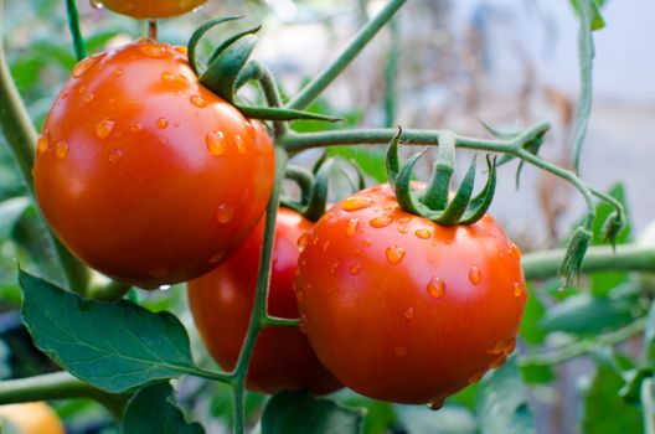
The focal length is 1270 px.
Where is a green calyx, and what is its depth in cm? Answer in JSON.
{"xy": [238, 72], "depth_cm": 36.9}
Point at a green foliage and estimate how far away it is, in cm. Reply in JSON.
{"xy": [104, 337], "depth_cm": 37.7}
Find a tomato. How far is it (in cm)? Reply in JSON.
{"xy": [150, 166], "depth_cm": 35.1}
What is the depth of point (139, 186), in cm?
35.1
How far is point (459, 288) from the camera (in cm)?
36.1
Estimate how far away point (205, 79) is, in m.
0.37
